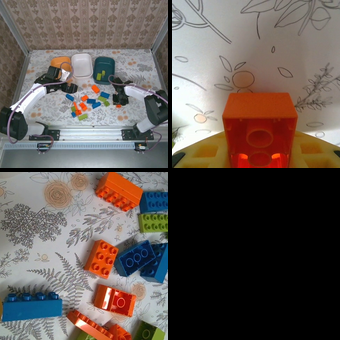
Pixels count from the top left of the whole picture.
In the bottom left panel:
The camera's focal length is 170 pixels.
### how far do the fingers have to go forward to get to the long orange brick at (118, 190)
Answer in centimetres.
About 18.4cm along the axis.

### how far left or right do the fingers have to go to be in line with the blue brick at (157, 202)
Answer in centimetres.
About 12.6cm right.

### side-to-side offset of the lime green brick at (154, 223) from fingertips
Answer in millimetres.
124mm right, roughly.

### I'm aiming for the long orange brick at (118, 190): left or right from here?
From what I can see, right.

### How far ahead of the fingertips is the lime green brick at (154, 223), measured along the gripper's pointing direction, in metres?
0.209m or so.

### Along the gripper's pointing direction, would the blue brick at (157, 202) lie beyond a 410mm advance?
Nope.

